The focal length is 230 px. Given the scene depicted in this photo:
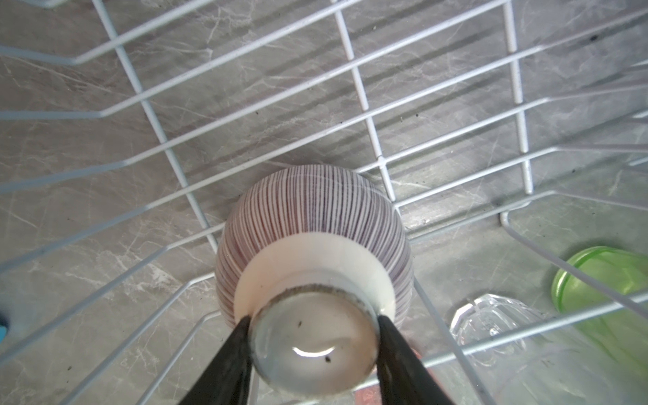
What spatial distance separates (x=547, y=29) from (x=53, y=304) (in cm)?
38.3

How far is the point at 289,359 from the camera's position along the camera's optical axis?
9.1cm

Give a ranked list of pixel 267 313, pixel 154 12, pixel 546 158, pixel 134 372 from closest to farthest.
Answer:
1. pixel 267 313
2. pixel 154 12
3. pixel 546 158
4. pixel 134 372

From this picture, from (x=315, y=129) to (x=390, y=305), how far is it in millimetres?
104

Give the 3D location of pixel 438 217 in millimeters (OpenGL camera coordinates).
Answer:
(81, -10, -168)

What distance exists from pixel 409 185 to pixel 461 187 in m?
0.04

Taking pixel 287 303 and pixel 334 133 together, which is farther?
pixel 334 133

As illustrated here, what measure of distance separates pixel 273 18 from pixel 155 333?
0.23 m

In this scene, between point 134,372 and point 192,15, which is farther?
point 134,372

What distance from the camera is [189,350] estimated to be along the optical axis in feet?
0.61

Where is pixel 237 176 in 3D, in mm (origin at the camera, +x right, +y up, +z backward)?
(-59, 16, -154)

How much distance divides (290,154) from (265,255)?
77 mm

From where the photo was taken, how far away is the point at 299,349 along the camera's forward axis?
9.1 centimetres

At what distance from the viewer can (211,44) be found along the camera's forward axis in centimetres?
13.5

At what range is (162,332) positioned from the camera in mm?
180

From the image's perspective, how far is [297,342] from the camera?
3.57 inches

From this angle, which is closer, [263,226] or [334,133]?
[263,226]

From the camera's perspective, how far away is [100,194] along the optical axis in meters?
0.15

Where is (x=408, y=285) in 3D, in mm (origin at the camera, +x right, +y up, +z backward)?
(41, -38, -114)

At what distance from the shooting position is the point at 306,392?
0.307 feet

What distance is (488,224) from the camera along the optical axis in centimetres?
17.2

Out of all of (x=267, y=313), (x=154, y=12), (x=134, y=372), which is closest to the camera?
(x=267, y=313)

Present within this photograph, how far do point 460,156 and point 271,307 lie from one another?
5.87 inches
